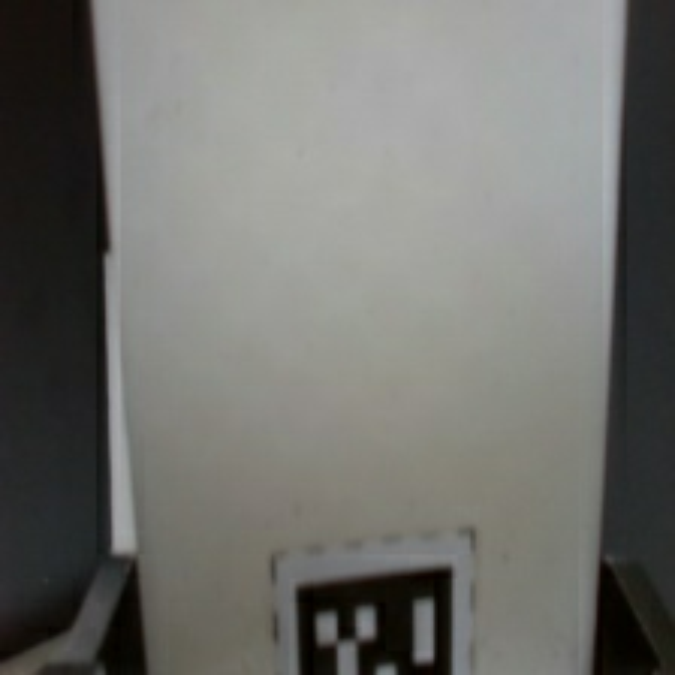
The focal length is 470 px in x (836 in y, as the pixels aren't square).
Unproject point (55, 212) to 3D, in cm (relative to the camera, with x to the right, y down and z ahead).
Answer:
(-14.2, -3.4, 23.8)

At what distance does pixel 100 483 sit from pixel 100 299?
54 millimetres

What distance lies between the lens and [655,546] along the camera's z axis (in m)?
0.262

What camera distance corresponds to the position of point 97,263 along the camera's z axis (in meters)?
0.240

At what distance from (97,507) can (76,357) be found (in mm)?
45

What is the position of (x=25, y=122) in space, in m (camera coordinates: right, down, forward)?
(-0.155, -0.058, 0.234)

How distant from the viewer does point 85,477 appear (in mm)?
248

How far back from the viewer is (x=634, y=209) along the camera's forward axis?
246mm

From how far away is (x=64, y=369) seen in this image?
0.243 metres

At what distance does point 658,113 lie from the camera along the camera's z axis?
0.243 m

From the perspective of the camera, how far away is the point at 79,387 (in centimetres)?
24.4

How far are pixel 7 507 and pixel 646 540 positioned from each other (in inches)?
13.44

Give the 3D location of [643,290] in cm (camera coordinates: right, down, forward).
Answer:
(15.7, -1.2, 25.0)

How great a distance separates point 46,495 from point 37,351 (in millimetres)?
43

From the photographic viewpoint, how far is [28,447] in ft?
0.806

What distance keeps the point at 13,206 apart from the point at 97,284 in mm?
46

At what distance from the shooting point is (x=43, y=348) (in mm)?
242

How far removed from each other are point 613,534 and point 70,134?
30.6cm
